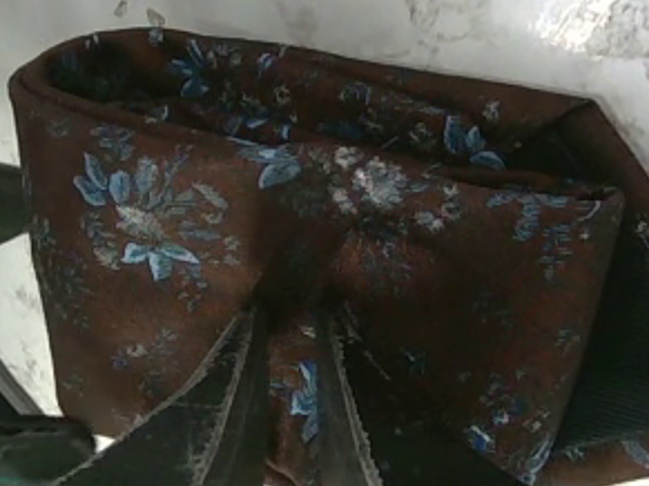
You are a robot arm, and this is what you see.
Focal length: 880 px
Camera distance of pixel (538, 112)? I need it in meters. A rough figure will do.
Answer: 0.13m
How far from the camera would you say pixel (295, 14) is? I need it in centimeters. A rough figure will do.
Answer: 16cm
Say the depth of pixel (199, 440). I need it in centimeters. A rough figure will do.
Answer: 9cm
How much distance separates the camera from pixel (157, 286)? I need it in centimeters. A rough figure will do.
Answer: 15cm
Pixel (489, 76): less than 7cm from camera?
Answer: No
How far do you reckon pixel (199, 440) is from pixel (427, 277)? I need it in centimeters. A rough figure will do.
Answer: 5cm
